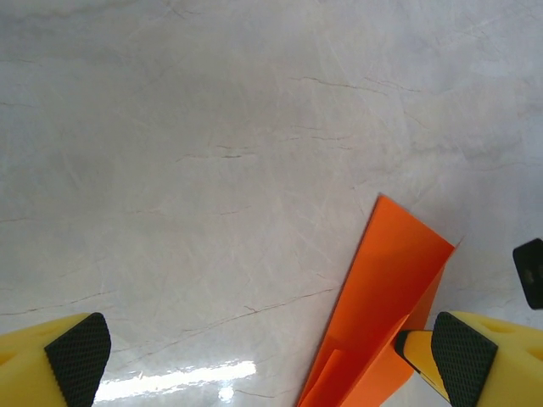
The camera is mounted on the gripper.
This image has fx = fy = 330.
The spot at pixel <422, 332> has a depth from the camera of 186 millimeters.
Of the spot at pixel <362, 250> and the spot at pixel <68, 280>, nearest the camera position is the spot at pixel <68, 280>.
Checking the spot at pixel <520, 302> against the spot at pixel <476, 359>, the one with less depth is the spot at pixel <476, 359>.
